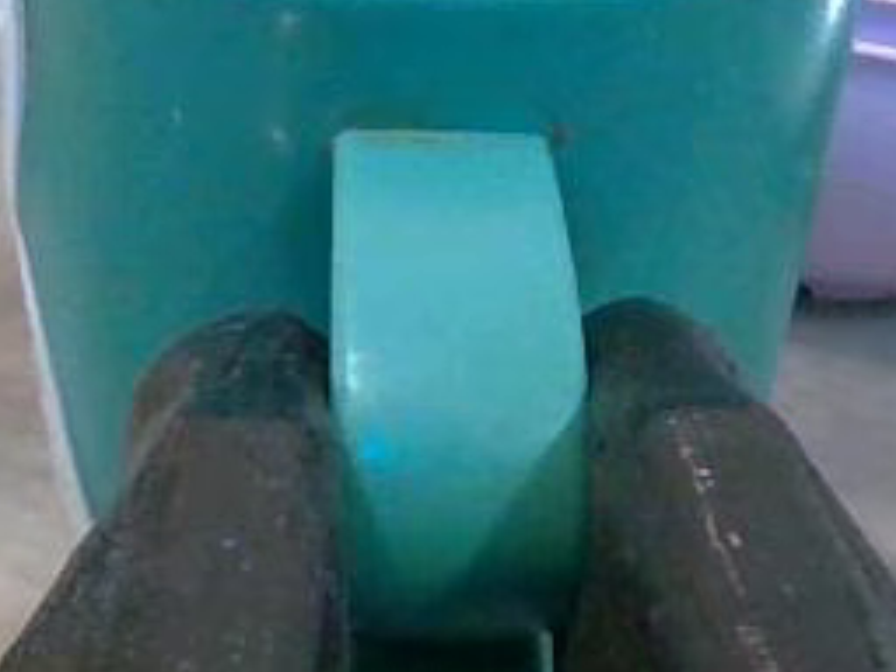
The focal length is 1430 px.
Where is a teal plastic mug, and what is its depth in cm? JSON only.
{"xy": [439, 50], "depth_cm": 9.1}
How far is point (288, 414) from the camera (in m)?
0.081
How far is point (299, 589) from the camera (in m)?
0.066
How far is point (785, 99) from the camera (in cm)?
11.0
